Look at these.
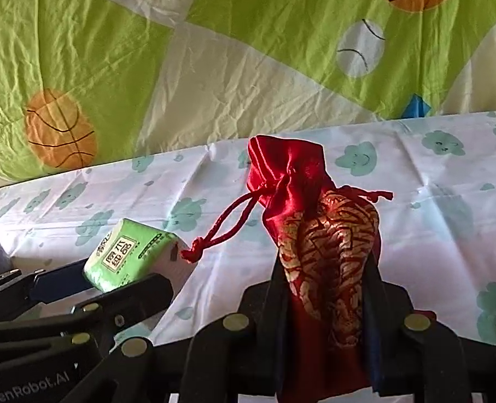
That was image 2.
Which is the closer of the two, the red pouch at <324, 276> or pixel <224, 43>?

The red pouch at <324, 276>

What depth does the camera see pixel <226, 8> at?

34.6 cm

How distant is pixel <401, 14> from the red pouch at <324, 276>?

35.0 cm

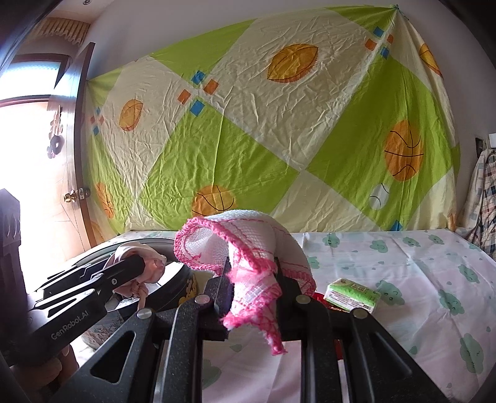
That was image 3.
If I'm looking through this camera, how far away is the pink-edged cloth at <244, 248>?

8.9 cm

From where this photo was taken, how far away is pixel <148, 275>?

15.0 cm

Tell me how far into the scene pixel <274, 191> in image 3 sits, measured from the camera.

48.4 cm

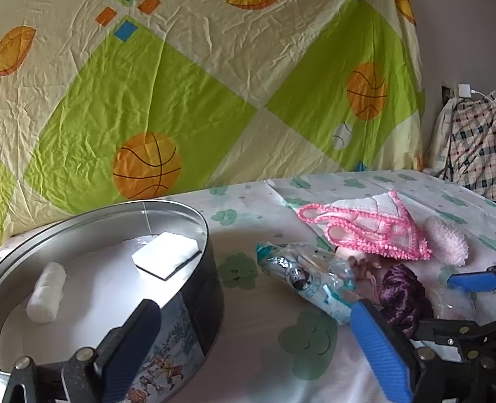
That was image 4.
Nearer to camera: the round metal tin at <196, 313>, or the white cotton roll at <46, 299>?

The round metal tin

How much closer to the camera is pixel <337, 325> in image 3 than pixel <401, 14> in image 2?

24.7 cm

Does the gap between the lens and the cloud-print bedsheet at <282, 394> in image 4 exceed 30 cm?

No

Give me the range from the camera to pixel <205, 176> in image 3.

50.9 cm

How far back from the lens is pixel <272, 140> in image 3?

43.7 cm

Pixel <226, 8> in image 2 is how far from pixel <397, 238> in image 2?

31.1 cm

